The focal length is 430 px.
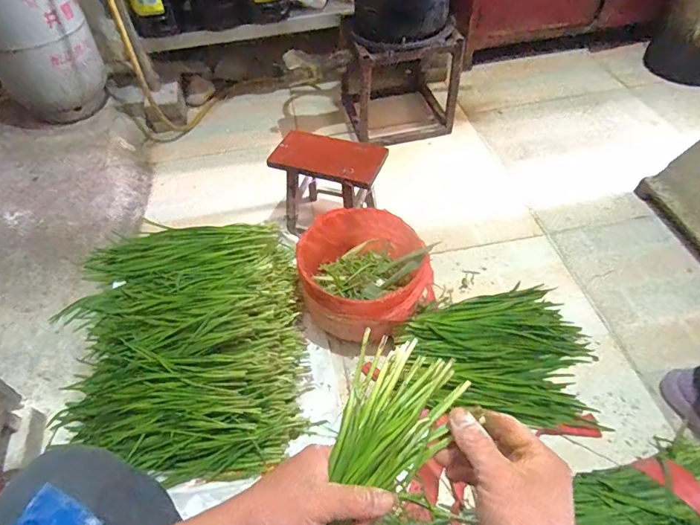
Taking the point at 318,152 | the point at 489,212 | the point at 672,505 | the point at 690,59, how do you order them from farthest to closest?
1. the point at 690,59
2. the point at 489,212
3. the point at 318,152
4. the point at 672,505

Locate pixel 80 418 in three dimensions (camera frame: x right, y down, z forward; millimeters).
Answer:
(-580, 335, 895)

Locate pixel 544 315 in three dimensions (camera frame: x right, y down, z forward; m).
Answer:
(0.447, 0.123, 1.033)

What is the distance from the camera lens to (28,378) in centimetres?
93.8

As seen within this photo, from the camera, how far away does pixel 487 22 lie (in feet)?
5.391

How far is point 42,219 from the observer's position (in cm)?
121.6

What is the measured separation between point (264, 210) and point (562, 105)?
110.8 centimetres

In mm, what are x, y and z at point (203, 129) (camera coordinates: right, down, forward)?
(-566, -510, 1629)

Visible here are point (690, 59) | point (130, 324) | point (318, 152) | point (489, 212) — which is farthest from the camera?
point (690, 59)

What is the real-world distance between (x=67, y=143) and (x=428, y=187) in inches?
47.79

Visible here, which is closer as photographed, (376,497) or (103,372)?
(376,497)

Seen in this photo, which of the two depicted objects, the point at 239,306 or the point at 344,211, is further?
the point at 344,211

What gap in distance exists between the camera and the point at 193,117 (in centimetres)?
166.1

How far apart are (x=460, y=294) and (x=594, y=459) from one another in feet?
1.400

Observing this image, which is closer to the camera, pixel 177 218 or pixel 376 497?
pixel 376 497

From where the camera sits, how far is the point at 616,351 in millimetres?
989

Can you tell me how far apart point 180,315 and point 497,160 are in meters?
1.057

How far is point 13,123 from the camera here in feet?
4.847

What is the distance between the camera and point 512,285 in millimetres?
1110

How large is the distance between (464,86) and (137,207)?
125.3 cm

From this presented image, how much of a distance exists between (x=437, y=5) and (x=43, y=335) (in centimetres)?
132.5

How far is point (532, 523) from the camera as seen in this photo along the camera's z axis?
0.993ft

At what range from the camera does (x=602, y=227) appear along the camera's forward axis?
3.976 feet
